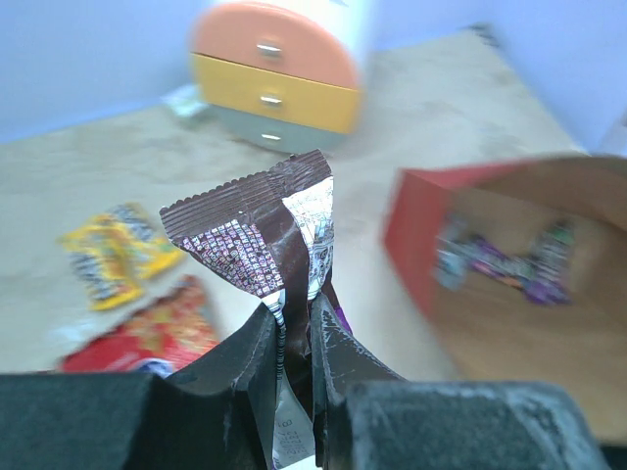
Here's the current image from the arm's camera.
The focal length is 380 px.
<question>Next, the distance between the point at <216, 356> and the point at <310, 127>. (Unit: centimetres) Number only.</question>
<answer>49.6</answer>
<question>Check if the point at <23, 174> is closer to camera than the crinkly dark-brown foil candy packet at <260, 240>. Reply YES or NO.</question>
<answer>NO</answer>
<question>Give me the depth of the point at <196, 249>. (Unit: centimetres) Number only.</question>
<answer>12.2</answer>
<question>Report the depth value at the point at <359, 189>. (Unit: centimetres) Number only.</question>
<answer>61.2</answer>
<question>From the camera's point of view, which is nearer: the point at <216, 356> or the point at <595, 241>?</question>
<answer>point at <216, 356></answer>
